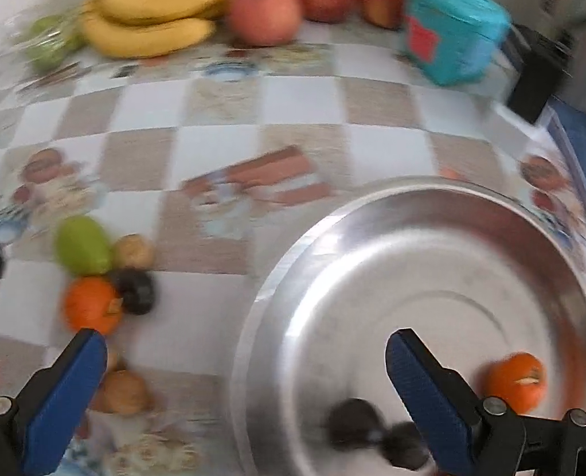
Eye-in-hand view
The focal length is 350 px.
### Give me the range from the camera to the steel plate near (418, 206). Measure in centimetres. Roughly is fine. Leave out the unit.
20

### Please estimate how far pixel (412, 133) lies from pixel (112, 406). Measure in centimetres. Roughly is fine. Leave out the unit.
28

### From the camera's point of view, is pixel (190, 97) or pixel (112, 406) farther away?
pixel (190, 97)

